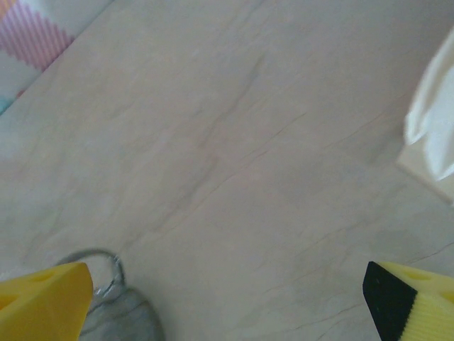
From the hand camera's perspective, the coffee filter at <430, 124> is offset from the gripper centerline by 3.2 centimeters up.
The coffee filter at <430, 124> is positioned to the gripper's right.
